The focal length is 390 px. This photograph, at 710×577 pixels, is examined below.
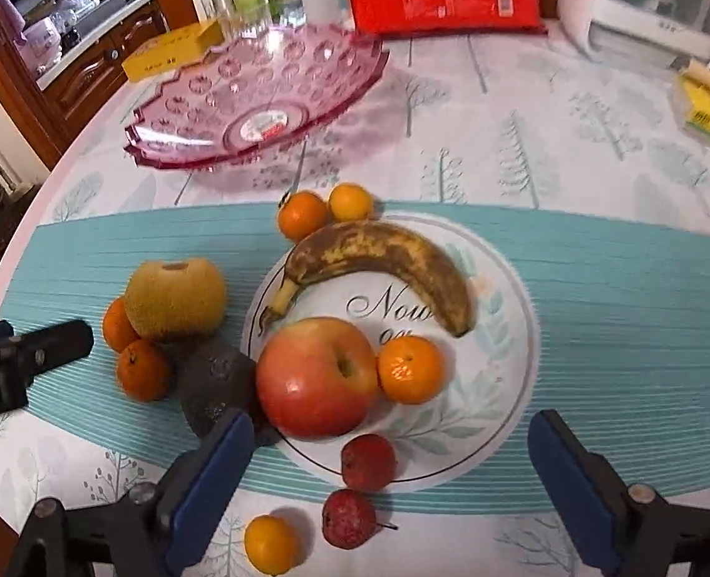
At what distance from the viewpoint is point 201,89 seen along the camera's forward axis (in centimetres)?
39.8

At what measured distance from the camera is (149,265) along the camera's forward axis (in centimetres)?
23.1

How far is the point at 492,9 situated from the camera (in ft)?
1.37

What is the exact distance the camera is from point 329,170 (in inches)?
13.30

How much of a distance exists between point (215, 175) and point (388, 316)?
0.776 ft

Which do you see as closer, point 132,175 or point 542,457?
point 542,457

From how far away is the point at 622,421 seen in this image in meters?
0.20

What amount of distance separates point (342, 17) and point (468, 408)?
0.63 m

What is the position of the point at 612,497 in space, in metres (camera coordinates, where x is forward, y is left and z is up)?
(0.060, -0.055, -0.045)

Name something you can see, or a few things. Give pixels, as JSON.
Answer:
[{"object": "pink glass bowl", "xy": [258, 96]}]

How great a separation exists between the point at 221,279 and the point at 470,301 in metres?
0.17

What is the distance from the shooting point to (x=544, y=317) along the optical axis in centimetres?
24.1

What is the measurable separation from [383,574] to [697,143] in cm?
56.8

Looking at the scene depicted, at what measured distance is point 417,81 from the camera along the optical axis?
0.40 m

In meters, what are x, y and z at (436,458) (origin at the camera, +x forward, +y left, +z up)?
(0.207, -0.047, -0.100)

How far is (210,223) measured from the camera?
327 mm

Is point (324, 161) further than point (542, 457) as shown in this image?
Yes

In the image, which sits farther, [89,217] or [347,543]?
[89,217]
